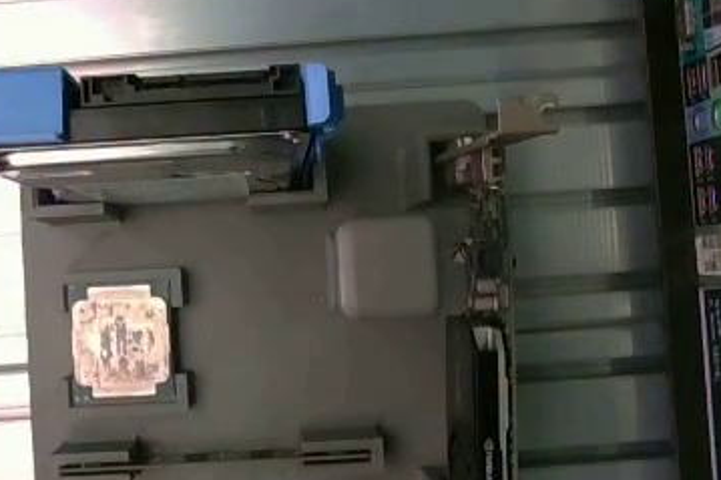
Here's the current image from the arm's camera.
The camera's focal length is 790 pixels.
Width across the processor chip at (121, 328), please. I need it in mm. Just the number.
43
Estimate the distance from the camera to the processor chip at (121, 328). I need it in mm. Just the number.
352
